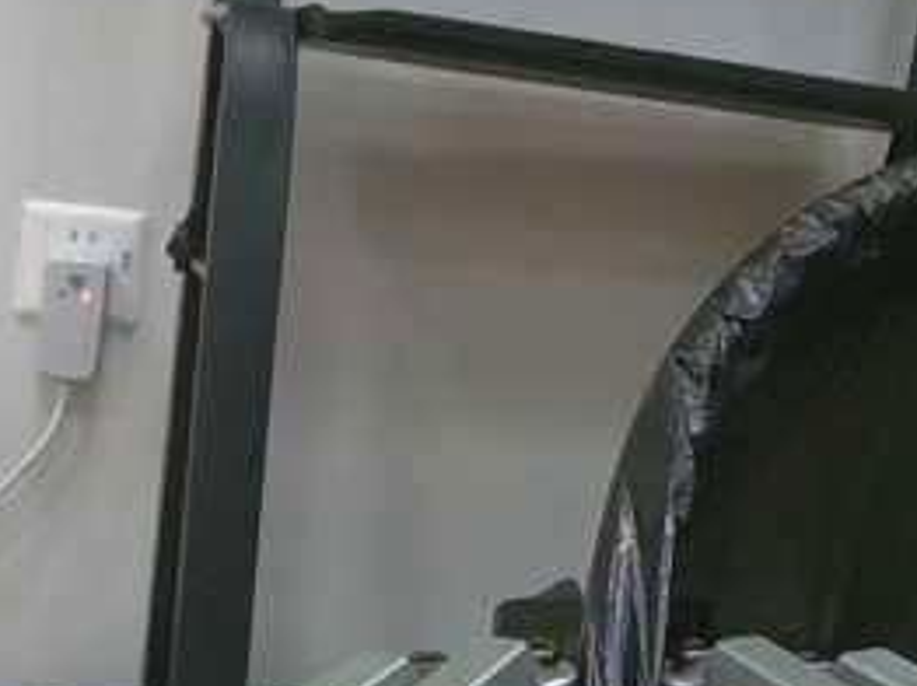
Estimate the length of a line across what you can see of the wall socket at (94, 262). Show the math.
Real size: about 8.9 cm
Edges: (15, 257), (144, 266)
Apparent size = sqrt((144 - 15)^2 + (266 - 257)^2) = 129 px
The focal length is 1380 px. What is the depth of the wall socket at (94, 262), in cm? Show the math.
Distance = focal length * real size / apparent size = 1380 * 8.9 / 129 = 95.2 cm
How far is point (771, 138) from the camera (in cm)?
112.0
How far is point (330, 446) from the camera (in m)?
1.074
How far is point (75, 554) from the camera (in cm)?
103.6
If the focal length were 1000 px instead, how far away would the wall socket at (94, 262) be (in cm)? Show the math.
Distance = focal length * real size / apparent size = 1000 * 8.9 / 129 = 69.0 cm
